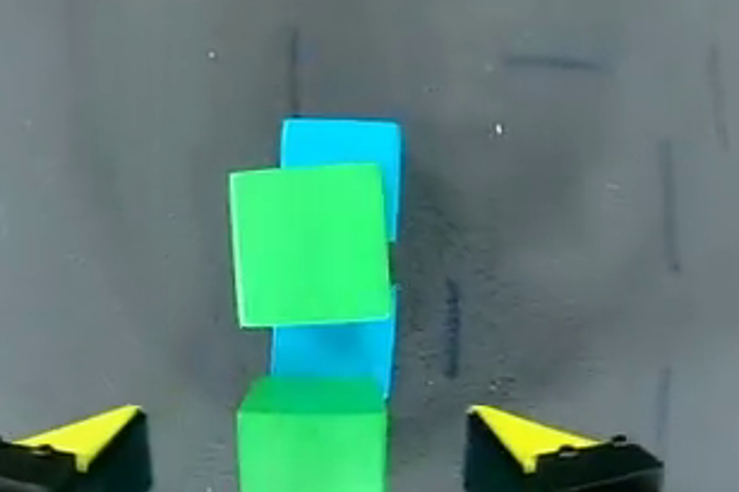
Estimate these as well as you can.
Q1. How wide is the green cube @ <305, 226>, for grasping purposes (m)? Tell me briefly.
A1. 0.029 m wide.

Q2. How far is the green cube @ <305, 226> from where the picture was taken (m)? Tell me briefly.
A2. Close to 0.093 m.

